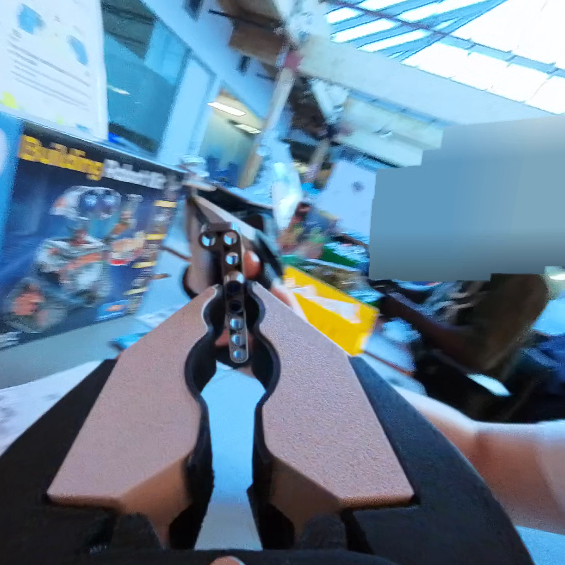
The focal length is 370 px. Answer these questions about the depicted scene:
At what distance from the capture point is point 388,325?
4.292 ft

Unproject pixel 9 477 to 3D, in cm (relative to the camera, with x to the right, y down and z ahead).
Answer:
(-4.9, 3.6, 5.8)

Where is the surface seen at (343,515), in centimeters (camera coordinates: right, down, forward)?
(1.0, 4.0, 6.0)

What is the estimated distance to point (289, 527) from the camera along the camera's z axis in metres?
0.269

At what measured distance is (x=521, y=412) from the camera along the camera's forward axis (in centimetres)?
123.2

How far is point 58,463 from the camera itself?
6.2 centimetres

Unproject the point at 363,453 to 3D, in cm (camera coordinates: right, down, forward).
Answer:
(1.5, 3.4, 7.0)

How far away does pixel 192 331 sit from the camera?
0.336 feet

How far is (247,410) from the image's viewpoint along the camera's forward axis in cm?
44.7

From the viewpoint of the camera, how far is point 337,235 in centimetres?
419.6

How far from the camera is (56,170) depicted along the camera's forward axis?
1.063 feet

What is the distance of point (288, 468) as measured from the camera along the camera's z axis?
0.215ft
